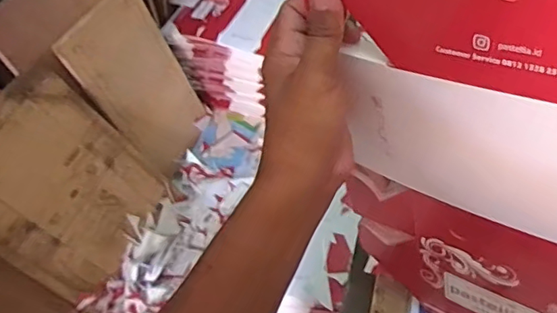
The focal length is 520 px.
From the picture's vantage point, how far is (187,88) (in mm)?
1753

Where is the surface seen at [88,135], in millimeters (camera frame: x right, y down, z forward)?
(-474, -56, 1455)

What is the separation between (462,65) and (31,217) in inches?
49.75

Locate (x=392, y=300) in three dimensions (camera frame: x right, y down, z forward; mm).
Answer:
(126, 158, 568)

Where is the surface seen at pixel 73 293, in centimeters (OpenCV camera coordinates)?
(-48.3, 33.0, 140.0)

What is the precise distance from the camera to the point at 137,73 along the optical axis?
1577mm

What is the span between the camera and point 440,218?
1.401 ft

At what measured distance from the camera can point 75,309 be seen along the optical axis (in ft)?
4.60

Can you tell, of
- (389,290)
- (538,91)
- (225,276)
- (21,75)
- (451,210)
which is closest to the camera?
(538,91)

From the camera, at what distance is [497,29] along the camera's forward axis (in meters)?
0.26

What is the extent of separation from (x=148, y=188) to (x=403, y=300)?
111.4 cm

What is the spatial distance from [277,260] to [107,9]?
1.28 metres

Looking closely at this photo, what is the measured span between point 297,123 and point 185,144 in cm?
151.0

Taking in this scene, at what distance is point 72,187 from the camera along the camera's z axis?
1425 millimetres

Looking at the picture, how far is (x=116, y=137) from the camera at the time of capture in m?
1.51

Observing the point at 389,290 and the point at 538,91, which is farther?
the point at 389,290

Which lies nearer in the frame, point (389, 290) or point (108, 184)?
point (389, 290)

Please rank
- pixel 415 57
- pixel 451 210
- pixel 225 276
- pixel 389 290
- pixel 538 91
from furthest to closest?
pixel 389 290, pixel 451 210, pixel 225 276, pixel 415 57, pixel 538 91

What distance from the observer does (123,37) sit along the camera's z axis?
4.997 ft

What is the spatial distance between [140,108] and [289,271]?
1318 mm

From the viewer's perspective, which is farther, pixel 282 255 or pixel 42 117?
pixel 42 117

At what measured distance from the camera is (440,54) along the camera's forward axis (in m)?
0.30

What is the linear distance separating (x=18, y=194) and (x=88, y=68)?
349 mm
